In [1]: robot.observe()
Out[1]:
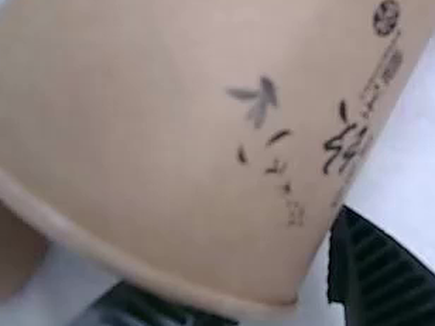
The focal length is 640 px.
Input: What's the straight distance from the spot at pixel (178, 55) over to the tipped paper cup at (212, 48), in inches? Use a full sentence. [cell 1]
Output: A string stretched from the spot at pixel (178, 55) to the tipped paper cup at (212, 48) would measure 0.2 in.
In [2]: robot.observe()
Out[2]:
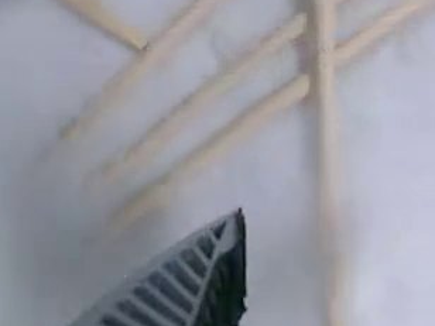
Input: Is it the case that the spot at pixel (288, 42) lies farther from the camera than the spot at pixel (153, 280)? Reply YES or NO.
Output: YES.
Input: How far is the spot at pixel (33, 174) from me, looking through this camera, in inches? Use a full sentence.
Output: The picture puts the spot at pixel (33, 174) at a depth of 7.2 in.
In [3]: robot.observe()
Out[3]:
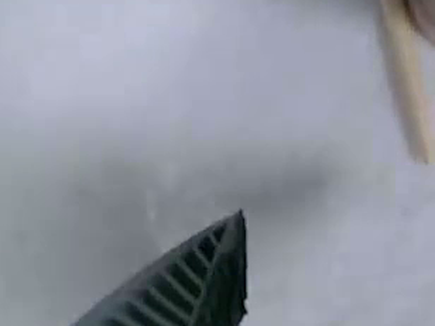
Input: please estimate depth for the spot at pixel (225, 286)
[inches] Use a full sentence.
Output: The spot at pixel (225, 286) has a depth from the camera of 4.5 in.
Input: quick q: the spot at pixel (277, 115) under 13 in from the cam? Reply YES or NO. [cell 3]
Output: YES.
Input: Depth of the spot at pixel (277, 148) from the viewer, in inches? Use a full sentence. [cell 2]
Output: In camera coordinates, the spot at pixel (277, 148) has a depth of 6.6 in.
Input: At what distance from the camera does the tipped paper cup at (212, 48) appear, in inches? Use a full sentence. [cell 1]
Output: The distance from the camera to the tipped paper cup at (212, 48) comes out to 3.4 in.
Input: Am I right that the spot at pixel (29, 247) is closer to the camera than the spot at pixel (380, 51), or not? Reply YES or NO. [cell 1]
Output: NO.
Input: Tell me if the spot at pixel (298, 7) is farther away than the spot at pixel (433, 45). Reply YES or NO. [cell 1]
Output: NO.
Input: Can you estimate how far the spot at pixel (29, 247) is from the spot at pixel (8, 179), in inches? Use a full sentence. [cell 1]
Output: The straight-line distance between the spot at pixel (8, 179) and the spot at pixel (29, 247) is 2.9 in.
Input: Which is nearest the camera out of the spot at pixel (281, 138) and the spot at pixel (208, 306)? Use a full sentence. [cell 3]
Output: Out of the spot at pixel (281, 138) and the spot at pixel (208, 306), closest to the camera is the spot at pixel (208, 306).
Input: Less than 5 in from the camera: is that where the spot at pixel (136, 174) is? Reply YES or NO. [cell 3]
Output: NO.
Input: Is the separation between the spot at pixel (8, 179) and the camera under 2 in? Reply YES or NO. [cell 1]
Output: NO.
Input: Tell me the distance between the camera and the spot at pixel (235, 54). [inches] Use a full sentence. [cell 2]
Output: The spot at pixel (235, 54) lies at roughly 6.2 in from the camera.
